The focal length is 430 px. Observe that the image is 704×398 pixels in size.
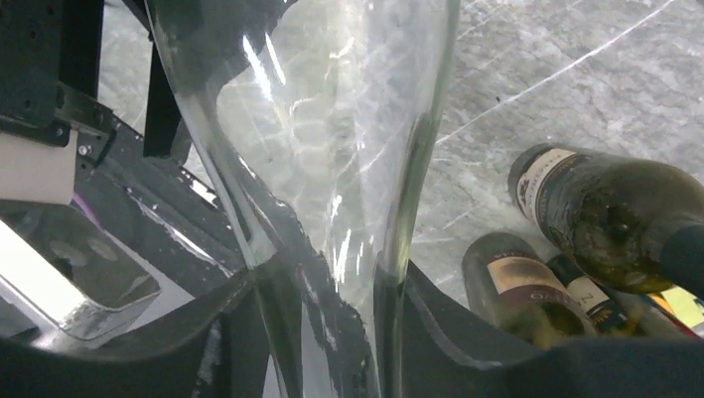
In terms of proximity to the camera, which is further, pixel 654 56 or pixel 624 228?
pixel 654 56

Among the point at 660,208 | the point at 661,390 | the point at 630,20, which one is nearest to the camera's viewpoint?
the point at 661,390

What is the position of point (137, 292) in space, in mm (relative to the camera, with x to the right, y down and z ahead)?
(-62, 27, 123)

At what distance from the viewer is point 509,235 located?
0.42m

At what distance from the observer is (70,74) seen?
133 mm

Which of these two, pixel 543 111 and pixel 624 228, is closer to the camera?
pixel 624 228

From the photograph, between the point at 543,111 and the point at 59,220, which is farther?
the point at 543,111

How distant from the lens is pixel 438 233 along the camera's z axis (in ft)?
1.45

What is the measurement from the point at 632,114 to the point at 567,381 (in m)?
0.44

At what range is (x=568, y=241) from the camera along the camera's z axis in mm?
251

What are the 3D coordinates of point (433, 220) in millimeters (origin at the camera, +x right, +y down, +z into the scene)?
(83, 22, 441)

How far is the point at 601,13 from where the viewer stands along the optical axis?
1.249ft

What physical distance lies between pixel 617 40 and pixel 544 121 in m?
0.09

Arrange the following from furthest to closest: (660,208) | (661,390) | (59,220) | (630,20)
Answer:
(630,20) > (660,208) > (59,220) > (661,390)

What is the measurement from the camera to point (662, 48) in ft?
1.24

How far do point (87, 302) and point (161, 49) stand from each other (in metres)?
0.09

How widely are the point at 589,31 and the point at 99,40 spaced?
395 mm

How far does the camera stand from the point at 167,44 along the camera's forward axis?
0.15 meters

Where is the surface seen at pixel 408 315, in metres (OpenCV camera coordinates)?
(0.012, 0.025, 0.092)

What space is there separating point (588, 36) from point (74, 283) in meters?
0.43

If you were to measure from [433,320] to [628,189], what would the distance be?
188 mm

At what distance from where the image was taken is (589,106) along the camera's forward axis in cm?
39.7

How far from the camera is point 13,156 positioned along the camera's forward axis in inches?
4.32
